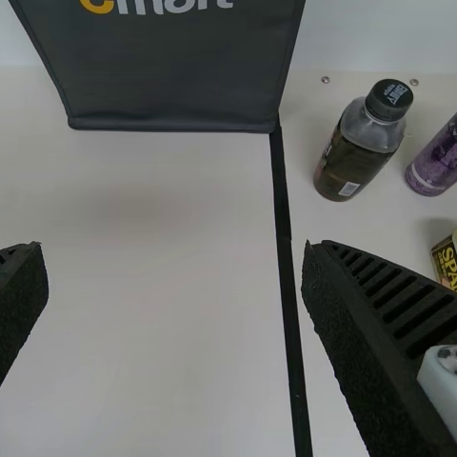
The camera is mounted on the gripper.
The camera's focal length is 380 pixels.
The true width of the bottle located at x=368, y=132 is 2.6 inches.
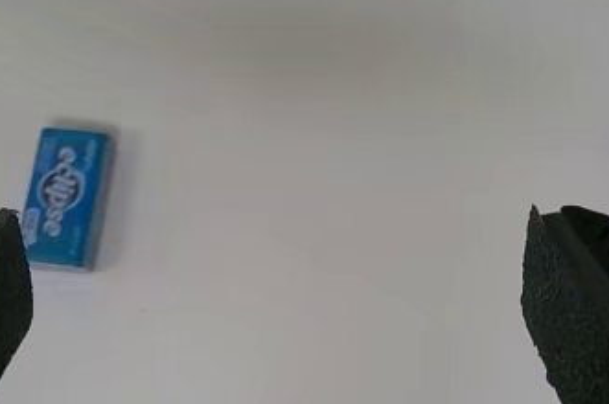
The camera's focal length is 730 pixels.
The true width of the blue box located at x=63, y=202 is 1.6 inches.
